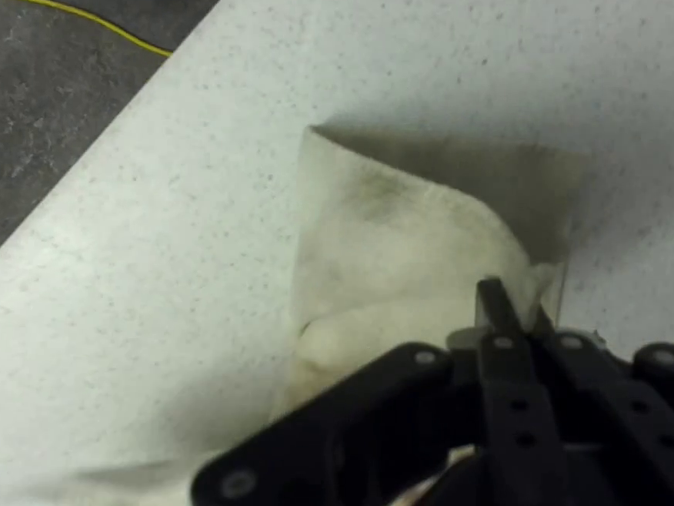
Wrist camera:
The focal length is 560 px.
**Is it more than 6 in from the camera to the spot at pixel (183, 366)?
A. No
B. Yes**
B. Yes

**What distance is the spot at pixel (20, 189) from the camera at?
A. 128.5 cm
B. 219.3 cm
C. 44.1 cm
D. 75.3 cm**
A. 128.5 cm

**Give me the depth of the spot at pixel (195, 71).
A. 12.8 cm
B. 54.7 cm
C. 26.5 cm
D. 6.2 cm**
C. 26.5 cm

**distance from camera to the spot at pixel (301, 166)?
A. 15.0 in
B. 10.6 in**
B. 10.6 in

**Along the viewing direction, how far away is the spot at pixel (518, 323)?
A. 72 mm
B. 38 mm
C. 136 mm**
C. 136 mm

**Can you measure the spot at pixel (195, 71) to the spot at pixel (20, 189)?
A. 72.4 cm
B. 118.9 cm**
B. 118.9 cm

